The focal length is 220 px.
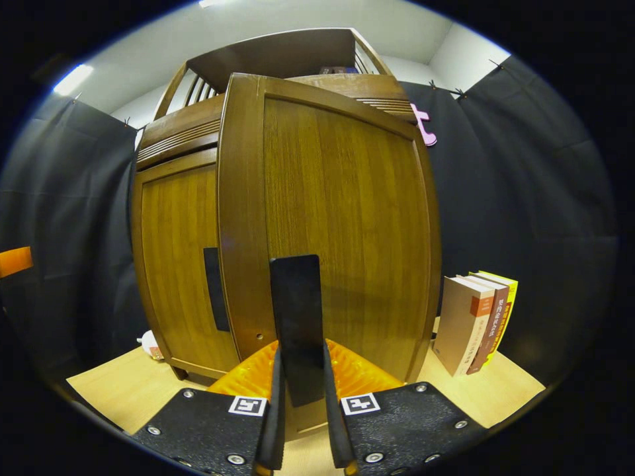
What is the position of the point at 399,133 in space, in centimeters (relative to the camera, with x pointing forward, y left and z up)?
(24.5, -11.6, 16.3)

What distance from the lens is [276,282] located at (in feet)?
0.398

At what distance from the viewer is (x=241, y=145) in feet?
0.440

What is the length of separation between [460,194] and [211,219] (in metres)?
0.979

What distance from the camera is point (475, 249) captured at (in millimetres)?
778

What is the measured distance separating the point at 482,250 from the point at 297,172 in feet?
3.302

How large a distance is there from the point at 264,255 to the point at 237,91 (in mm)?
156

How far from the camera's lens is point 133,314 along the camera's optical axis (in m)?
0.752

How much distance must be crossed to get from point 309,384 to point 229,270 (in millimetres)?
110

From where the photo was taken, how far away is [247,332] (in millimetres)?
132

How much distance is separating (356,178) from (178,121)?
0.408m

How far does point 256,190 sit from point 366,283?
0.145 m

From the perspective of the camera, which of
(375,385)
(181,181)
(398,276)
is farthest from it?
(181,181)

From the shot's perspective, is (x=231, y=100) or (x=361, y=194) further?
(x=361, y=194)

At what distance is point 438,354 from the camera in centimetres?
47.9

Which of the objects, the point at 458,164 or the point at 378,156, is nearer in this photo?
the point at 378,156

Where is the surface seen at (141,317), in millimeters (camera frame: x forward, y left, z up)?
(772, 942, -490)

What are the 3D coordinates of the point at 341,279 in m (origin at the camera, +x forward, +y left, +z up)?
(0.188, -0.022, -0.043)

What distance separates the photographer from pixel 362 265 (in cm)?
20.4

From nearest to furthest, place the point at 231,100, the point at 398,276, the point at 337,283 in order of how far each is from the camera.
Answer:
1. the point at 231,100
2. the point at 337,283
3. the point at 398,276

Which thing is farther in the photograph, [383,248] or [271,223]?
[383,248]

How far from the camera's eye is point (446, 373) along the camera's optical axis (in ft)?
1.244

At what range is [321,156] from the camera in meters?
0.177
